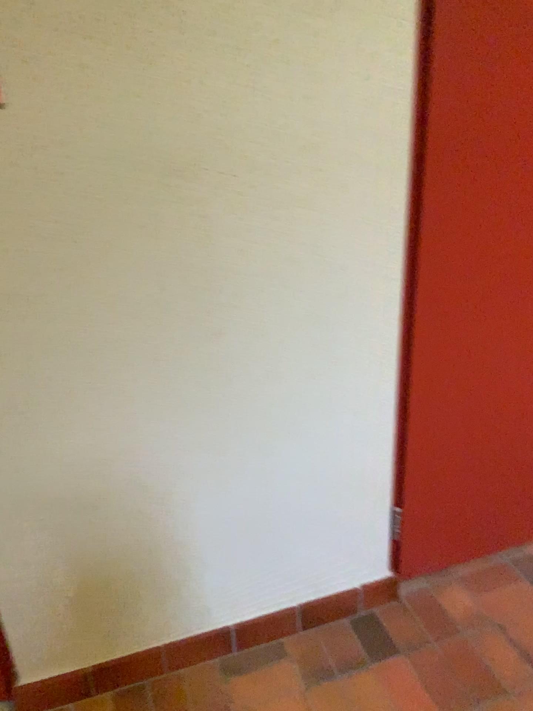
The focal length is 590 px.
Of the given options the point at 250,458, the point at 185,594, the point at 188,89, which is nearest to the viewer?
the point at 188,89

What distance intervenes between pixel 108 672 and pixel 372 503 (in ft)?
2.83

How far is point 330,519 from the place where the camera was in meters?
1.66

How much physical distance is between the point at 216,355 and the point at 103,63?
637 millimetres

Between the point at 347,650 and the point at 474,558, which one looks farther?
the point at 474,558

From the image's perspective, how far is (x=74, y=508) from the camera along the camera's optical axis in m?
1.41

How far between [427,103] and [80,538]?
1309mm

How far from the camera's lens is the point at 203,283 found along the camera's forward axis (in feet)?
4.25

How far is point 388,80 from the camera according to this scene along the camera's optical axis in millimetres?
1233

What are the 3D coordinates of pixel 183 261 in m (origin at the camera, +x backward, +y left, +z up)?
(-1.26, 0.18, 0.19)

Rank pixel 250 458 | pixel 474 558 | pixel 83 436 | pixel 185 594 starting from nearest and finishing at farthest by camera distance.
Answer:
1. pixel 83 436
2. pixel 250 458
3. pixel 185 594
4. pixel 474 558

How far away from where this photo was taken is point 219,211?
125 centimetres

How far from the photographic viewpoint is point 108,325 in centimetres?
127

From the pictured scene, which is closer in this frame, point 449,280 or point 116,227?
point 116,227

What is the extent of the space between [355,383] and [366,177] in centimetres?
51

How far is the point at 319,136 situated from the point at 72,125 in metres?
0.50

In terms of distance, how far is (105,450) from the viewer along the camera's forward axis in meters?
1.38

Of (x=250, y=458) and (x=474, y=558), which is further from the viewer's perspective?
(x=474, y=558)

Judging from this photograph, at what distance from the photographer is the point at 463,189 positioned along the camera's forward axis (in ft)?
4.65

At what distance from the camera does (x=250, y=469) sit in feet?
4.97

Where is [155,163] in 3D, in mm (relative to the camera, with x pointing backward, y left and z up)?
(-1174, 219, 366)

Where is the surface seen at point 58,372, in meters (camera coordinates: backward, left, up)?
(-1.28, 0.45, -0.05)

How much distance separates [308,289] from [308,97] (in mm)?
411
